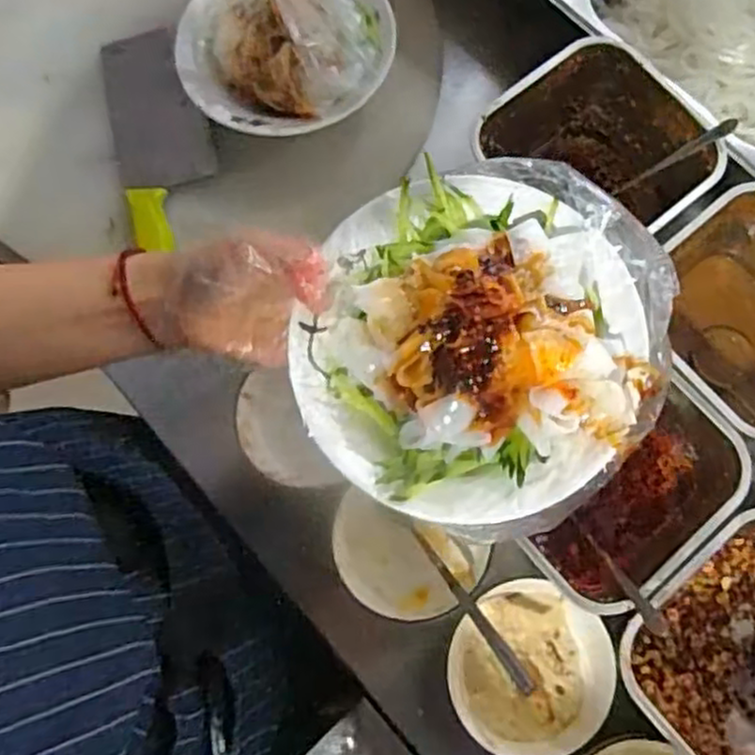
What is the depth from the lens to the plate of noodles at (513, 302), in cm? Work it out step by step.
Edge pixels: (288, 355), (672, 355)
Physical span parallel to the image plane ≈ 19.7 cm
Apparent span = 672 - 288 = 384 px
Focal length ≈ 750 px
Distance from the camera = focal length · physical span / apparent span = 750 · 19.7 / 384 = 38.5 cm
